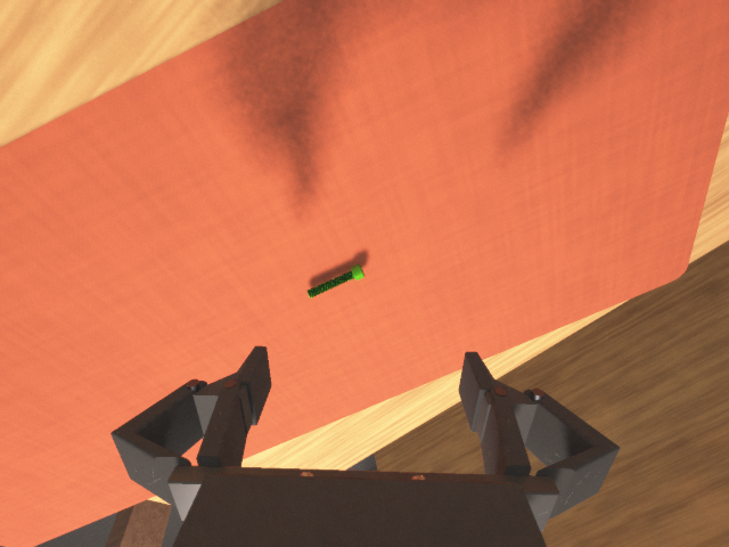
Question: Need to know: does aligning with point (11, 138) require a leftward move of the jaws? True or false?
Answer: true

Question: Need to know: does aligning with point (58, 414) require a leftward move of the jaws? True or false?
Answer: true

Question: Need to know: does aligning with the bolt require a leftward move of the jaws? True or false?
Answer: true

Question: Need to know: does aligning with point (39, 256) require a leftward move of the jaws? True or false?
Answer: true

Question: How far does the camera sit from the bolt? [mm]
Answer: The depth of the bolt is 203 mm.

